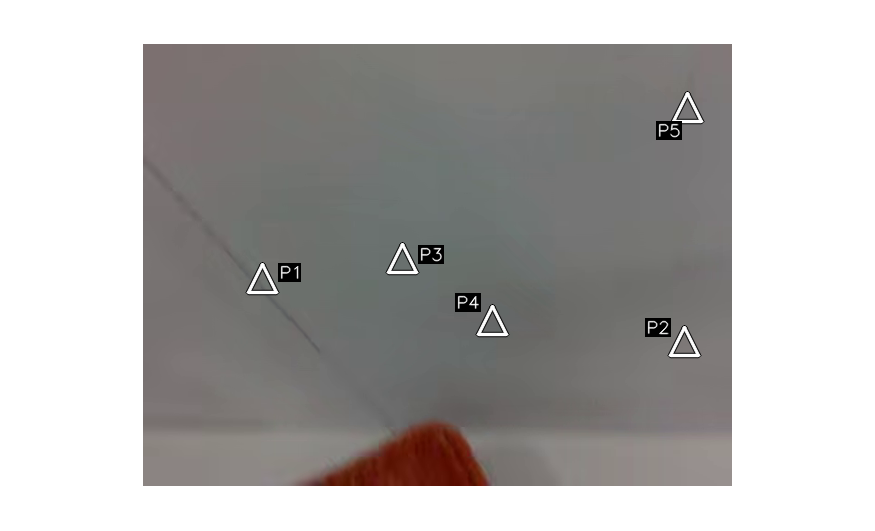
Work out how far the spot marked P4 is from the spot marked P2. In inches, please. 4.6 in.
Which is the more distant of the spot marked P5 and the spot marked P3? The spot marked P3.
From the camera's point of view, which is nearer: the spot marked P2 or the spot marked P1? The spot marked P2.
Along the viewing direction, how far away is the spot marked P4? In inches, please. 14.7 in.
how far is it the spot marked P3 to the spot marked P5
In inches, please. 7.3 in.
